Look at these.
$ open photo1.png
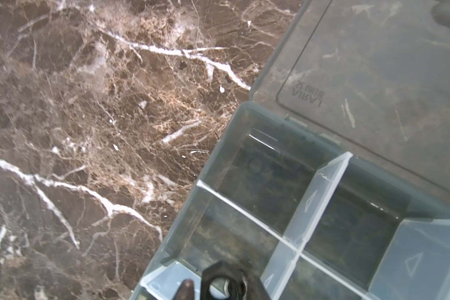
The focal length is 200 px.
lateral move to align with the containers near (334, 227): 9.5 cm to the right
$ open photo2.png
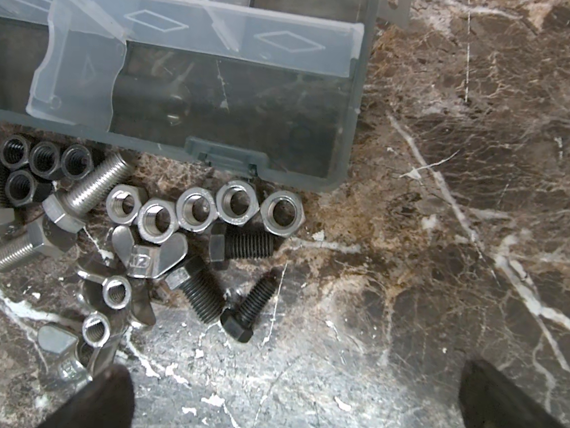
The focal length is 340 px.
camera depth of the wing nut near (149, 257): 19.2 cm
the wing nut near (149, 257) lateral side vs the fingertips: Left
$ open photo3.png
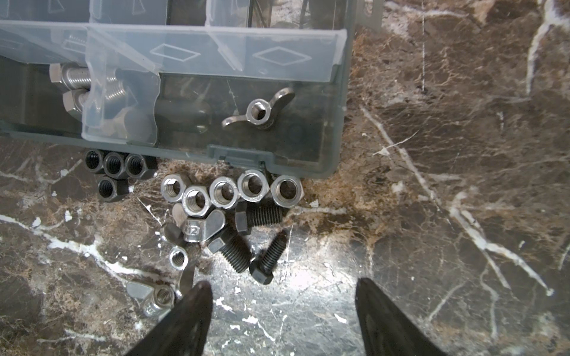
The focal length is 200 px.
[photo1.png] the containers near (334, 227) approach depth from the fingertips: 6.7 cm
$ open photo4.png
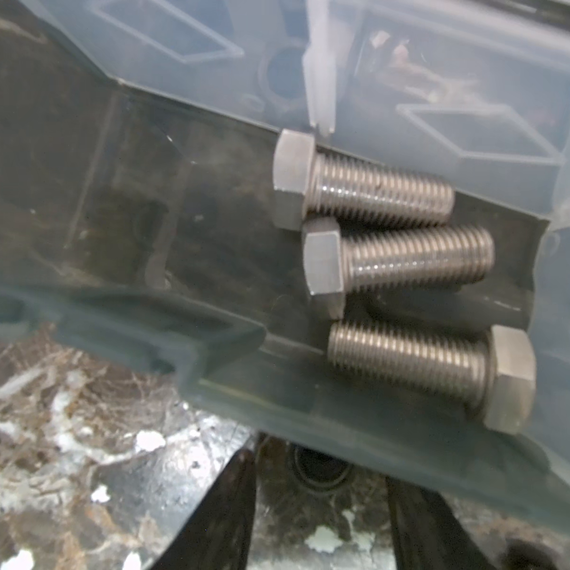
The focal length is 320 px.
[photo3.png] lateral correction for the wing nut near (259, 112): 1.7 cm to the left
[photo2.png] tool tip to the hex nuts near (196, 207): 13.3 cm
